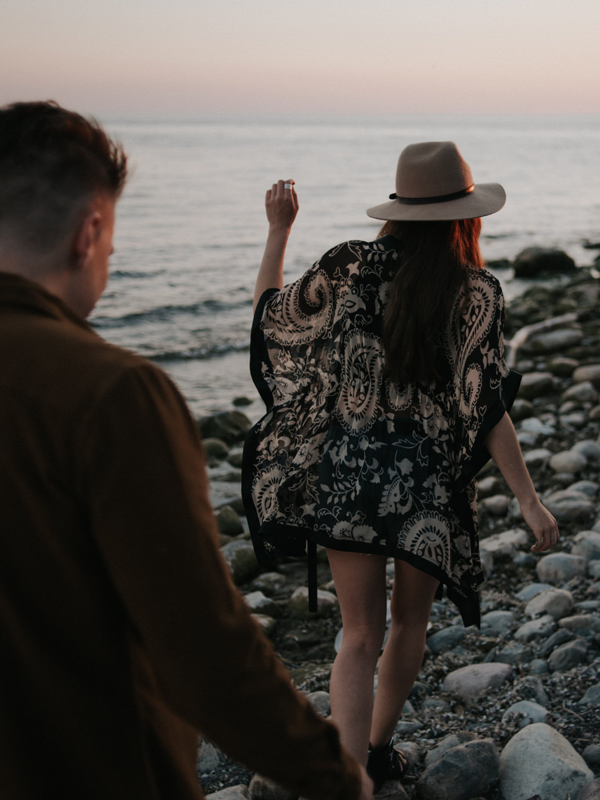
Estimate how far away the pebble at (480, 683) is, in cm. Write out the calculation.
Edges: (442, 689), (512, 667)
Real size ≈ 36.3 cm
Size in pixels = √((512 - 442)² + (689 - 667)²) = 73 px
Focal length ≈ 770 px
Distance from the camera = focal length · real size / size in pixels = 770 · 36.3 / 73 = 382.9 cm
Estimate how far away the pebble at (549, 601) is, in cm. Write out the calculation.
Edges: (527, 603), (574, 605)
Real size ≈ 27.2 cm
Size in pixels = √((574 - 527)² + (605 - 603)²) = 47 px
Distance from the camera = focal length · real size / size in pixels = 770 · 27.2 / 47 = 445.6 cm
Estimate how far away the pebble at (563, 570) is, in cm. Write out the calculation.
Edges: (537, 576), (584, 558)
Real size ≈ 31.9 cm
Size in pixels = √((584 - 537)² + (576 - 558)²) = 50 px
Distance from the camera = focal length · real size / size in pixels = 770 · 31.9 / 50 = 491.3 cm
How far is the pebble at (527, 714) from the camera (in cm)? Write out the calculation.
Edges: (503, 714), (547, 714)
Real size ≈ 20.1 cm
Size in pixels = 547 - 503 = 44 px
Distance from the camera = focal length · real size / size in pixels = 770 · 20.1 / 44 = 351.8 cm
